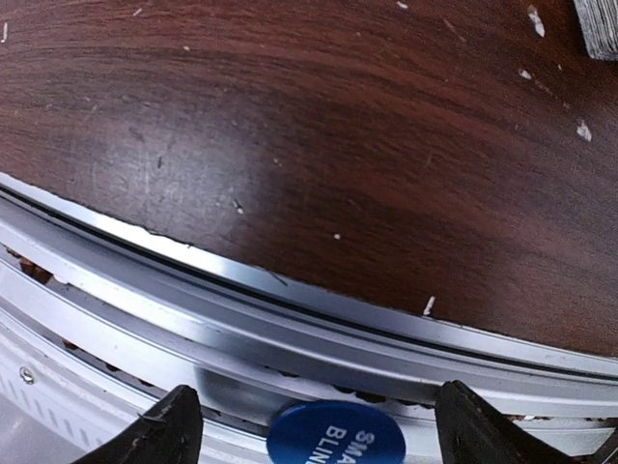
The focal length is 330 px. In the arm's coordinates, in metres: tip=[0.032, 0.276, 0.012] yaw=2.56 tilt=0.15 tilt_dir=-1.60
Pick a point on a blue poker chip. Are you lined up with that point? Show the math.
Blue poker chip: at (321, 432)
Where the gripper would land: (319, 399)
Error right in the picture ≈ 0.000 m
Error up in the picture ≈ -0.013 m
Picture right, in the arm's axes = (cos(yaw), sin(yaw)) = (cos(2.56), sin(2.56)) = (-0.836, 0.549)
Picture up, in the arm's axes = (-sin(yaw), cos(yaw)) = (-0.549, -0.836)
Move = error right · picture right + error up · picture up = 0.000 · (-0.836, 0.549) + (-0.013) · (-0.549, -0.836) = (0.007, 0.011) m
Goal = tip + move = (0.032, 0.276) + (0.007, 0.011) = (0.039, 0.287) m
Distance to move = √(0.007² + 0.011²) = 0.013 m
Lined up (within 0.02 m)? 0.013 < 0.02, so yes
